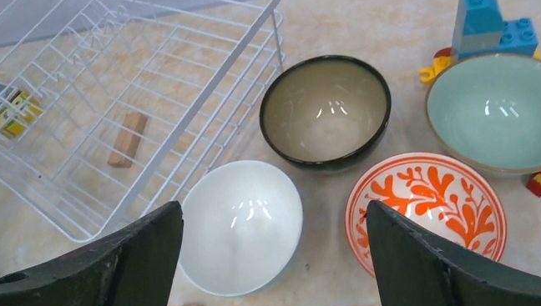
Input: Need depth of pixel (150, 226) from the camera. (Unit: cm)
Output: 11.3 cm
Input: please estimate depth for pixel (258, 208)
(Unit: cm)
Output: 35.2 cm
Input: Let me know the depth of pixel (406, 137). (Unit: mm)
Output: 368 mm
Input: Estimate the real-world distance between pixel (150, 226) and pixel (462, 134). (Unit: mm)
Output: 304 mm
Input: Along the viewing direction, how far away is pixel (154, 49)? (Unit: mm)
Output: 566 mm
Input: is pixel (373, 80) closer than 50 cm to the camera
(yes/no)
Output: Yes
